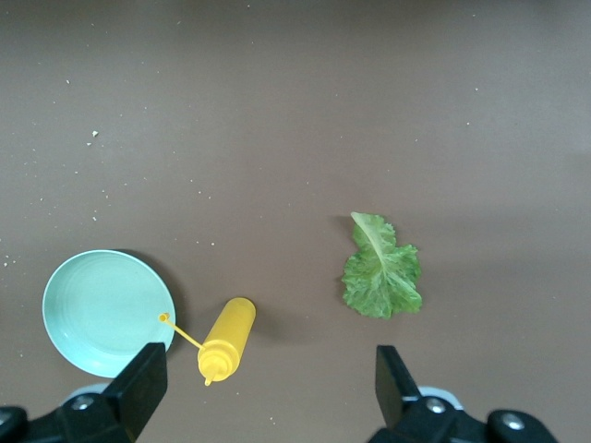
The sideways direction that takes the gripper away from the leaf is left.
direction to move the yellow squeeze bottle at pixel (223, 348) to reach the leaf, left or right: right
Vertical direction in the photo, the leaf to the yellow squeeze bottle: down.
